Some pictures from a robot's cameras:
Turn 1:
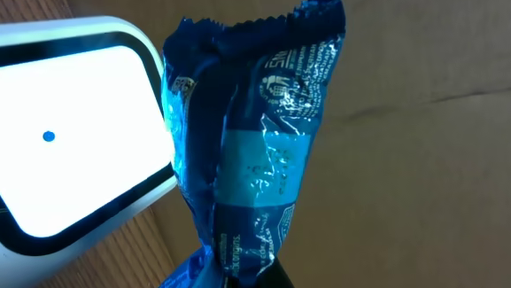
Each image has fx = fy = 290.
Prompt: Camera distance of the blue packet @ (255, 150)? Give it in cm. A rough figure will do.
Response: 6 cm

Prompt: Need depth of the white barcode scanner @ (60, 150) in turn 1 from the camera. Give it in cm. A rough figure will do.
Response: 10 cm

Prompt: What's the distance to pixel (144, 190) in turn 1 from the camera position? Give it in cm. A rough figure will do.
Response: 13 cm

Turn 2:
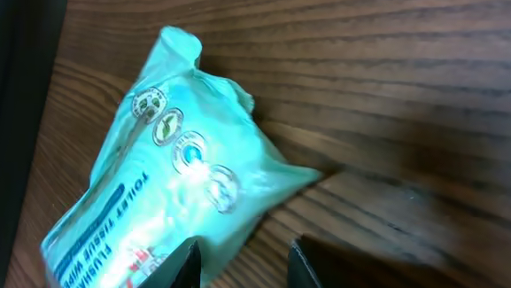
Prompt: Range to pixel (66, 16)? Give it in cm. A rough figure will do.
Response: 23 cm

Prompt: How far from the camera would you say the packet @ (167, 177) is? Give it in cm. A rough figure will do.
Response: 9 cm

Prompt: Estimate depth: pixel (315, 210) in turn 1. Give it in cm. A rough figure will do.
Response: 22 cm

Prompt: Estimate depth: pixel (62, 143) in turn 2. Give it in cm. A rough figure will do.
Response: 21 cm

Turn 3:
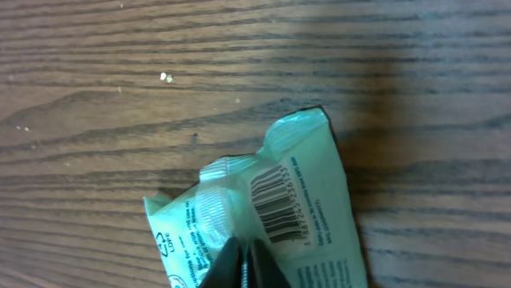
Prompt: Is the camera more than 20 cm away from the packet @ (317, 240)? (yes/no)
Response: no

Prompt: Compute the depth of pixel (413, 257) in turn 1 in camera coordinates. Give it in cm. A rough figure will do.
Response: 21 cm

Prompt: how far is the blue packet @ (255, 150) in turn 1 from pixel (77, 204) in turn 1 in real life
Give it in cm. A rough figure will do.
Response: 9 cm

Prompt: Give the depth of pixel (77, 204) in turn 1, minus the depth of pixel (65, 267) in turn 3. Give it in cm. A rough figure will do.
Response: -6 cm

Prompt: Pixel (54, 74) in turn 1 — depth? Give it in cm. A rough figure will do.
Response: 10 cm

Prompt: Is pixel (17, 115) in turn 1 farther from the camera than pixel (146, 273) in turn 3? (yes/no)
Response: no

